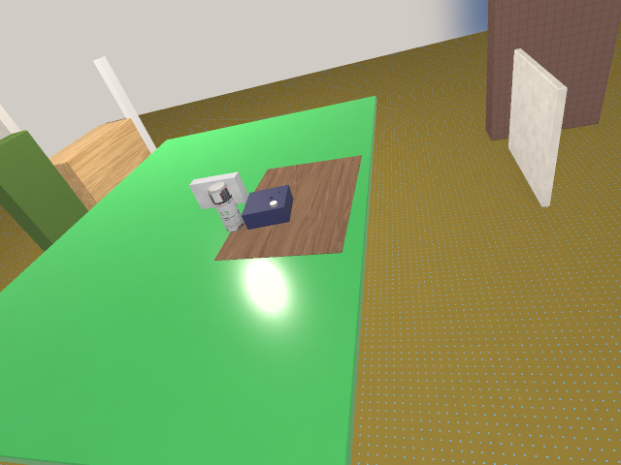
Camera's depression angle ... 35°
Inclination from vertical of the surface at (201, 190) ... 0°
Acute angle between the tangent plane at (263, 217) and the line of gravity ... 1°
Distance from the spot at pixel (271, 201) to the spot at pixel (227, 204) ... 0.12 meters
